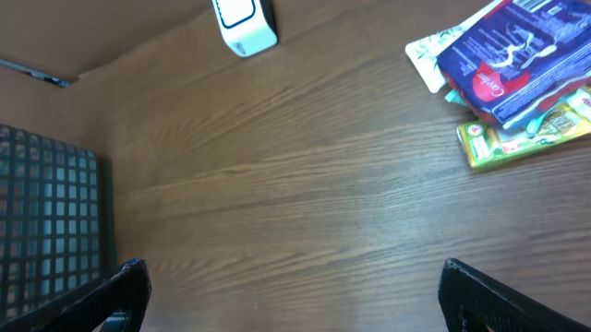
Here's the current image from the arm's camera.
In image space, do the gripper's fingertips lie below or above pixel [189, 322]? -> The gripper's fingertips appear above pixel [189, 322] in the image.
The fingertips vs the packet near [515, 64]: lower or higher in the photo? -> In the photo, the fingertips appear lower than the packet near [515, 64].
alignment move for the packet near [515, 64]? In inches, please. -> The move is 8.4 inches to the right and 1.6 inches up.
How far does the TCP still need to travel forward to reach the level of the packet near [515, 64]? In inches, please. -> About 9.0 inches.
